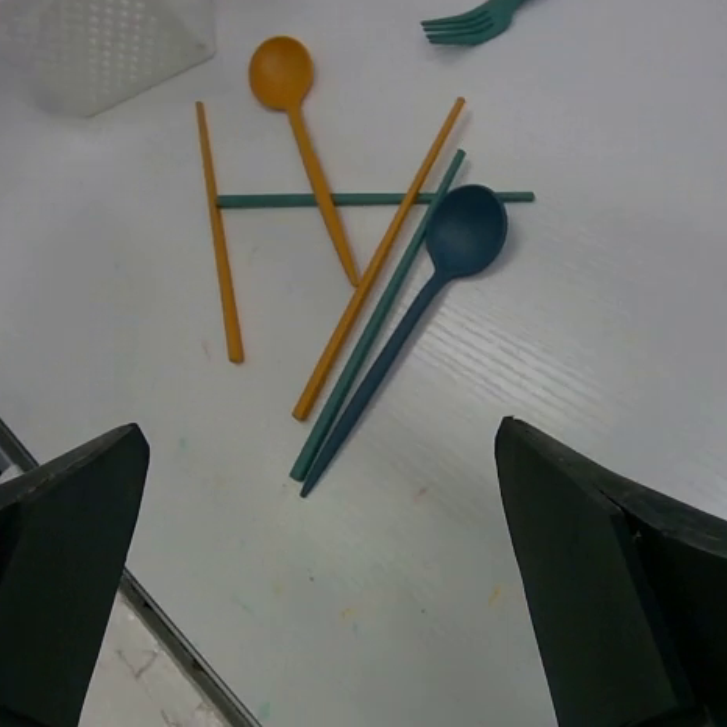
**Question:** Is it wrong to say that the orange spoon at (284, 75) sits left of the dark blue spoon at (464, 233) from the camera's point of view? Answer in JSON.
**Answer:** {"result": "no"}

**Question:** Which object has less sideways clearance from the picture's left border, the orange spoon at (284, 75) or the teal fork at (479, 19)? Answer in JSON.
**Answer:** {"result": "the orange spoon"}

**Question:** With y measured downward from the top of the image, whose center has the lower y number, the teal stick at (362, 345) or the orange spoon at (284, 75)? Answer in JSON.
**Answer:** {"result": "the orange spoon"}

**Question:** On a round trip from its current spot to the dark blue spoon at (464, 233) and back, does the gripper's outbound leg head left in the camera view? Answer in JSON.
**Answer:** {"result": "no"}

